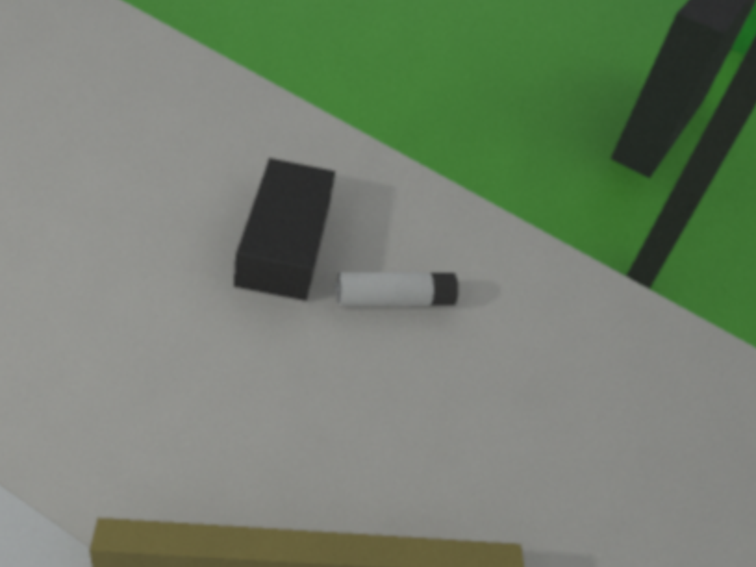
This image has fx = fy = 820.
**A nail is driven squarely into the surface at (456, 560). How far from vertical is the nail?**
0°.

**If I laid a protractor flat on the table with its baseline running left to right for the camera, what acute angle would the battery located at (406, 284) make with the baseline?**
8°.

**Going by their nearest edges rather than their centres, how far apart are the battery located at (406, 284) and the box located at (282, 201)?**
1.0 cm.

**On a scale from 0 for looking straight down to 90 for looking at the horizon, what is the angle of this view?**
43°.

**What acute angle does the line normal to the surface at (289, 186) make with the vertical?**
0°.

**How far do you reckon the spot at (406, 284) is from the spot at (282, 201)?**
6.4 cm.

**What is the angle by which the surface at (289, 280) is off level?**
90°.

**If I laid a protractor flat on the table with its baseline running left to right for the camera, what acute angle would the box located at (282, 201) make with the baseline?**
83°.

